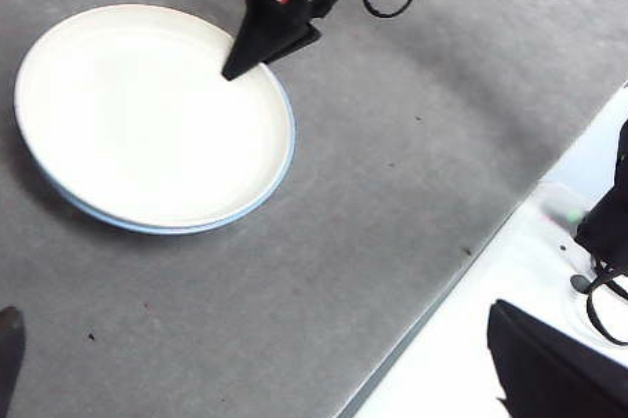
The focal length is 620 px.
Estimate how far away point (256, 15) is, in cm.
50.1
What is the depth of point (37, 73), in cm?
48.2
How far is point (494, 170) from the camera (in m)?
0.621
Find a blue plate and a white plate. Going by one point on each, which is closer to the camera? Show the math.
Blue plate: at (169, 228), depth: about 44.6 cm
White plate: at (152, 113), depth: about 51.5 cm
Compare the depths: 44.6 < 51.5
Answer: blue plate
